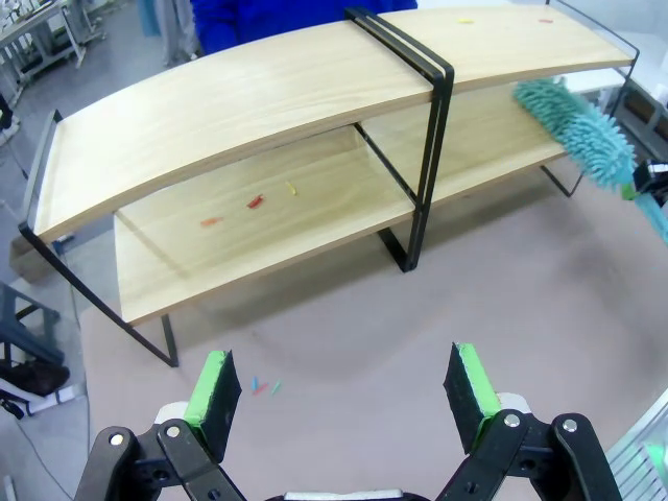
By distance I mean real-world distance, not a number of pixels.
Query: how far is it pixel x=363, y=359 to pixel x=198, y=106
Result: 15.9 in
Query: how far is it pixel x=410, y=39 to pixel x=157, y=128
Result: 11.1 in
Query: how far is it pixel x=411, y=395 to pixel x=223, y=207
Result: 14.7 in
